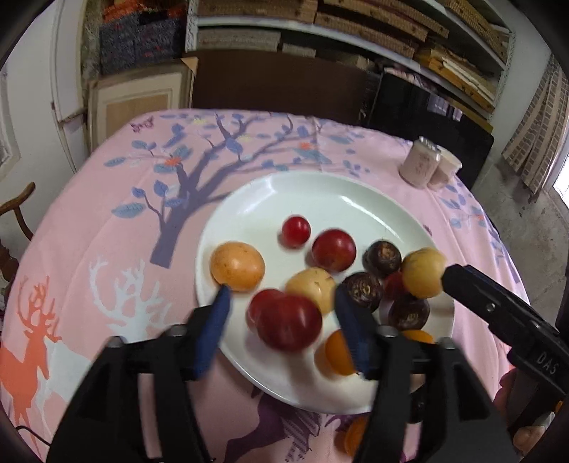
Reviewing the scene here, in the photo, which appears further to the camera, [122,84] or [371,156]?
[122,84]

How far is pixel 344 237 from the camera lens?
0.185 meters

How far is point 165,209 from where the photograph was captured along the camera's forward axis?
228 mm

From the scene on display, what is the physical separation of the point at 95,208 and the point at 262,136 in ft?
0.993

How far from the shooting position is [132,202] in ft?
0.736

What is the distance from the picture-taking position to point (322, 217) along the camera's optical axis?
0.250 meters

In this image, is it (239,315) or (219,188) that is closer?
(239,315)

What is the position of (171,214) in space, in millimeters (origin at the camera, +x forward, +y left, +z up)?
(225, 124, 23)

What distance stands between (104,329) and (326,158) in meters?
0.389

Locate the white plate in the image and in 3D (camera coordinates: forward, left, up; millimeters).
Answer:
(320, 199), at (260, -48, 42)

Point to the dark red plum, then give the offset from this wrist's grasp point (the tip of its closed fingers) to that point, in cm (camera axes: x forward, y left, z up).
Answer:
(289, 322), offset (0.1, -0.5, -2.1)

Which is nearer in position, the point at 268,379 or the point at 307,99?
the point at 268,379

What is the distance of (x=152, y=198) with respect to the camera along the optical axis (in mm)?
235

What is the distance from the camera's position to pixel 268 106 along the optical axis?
91.0 cm

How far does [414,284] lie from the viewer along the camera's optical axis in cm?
14.9

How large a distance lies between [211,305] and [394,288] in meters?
0.159

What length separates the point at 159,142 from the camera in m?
0.322

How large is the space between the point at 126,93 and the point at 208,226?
3.696ft

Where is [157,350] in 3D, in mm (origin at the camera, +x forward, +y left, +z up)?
(62, 45, -42)
